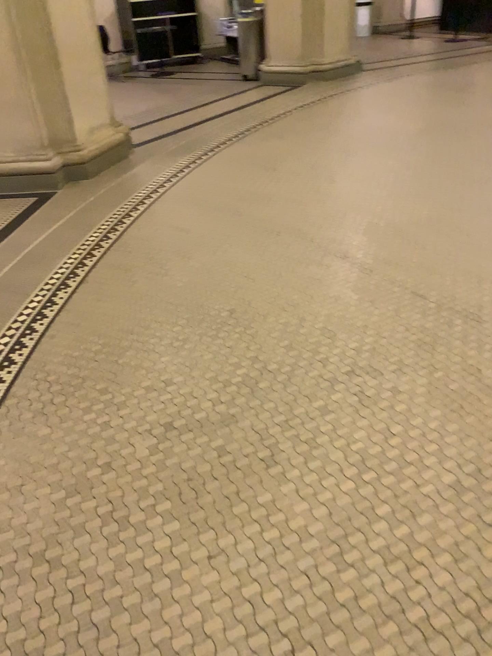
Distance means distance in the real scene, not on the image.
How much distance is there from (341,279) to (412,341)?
61cm

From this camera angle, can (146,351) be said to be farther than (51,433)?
Yes

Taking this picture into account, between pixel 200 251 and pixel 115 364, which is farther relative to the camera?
pixel 200 251

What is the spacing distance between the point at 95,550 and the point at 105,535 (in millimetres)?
51

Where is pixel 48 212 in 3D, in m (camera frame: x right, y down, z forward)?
(-1.37, -0.76, 3.80)

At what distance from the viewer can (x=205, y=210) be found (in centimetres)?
363

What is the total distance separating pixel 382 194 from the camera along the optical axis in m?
3.64

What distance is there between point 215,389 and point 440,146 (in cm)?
345

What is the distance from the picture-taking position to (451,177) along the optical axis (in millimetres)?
3846

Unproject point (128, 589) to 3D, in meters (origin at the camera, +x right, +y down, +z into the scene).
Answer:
(-0.30, 0.68, 1.38)

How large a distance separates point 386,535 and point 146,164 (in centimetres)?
391

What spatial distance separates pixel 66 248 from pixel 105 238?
9.4 inches

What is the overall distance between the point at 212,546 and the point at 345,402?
710mm

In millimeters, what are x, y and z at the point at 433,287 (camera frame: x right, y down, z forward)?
(886, -160, 2553)

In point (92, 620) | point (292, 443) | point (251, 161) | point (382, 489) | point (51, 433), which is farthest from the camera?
point (251, 161)

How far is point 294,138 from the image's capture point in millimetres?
4918

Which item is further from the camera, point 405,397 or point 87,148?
point 87,148

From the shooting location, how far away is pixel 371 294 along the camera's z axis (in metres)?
2.54

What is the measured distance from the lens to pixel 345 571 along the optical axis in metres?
1.37

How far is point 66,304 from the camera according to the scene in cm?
266

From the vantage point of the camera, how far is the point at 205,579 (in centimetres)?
138

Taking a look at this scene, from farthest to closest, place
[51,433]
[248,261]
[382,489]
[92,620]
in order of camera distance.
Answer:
[248,261] → [51,433] → [382,489] → [92,620]

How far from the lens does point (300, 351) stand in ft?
7.19
